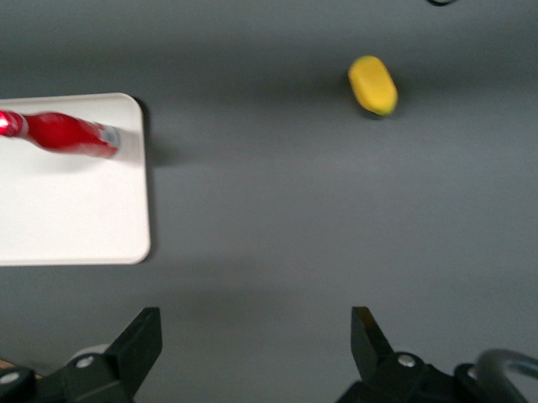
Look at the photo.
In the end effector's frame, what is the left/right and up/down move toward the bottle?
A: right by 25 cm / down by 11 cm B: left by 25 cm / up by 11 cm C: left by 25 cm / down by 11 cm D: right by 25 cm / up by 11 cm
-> B
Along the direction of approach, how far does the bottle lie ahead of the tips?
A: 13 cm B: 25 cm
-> B
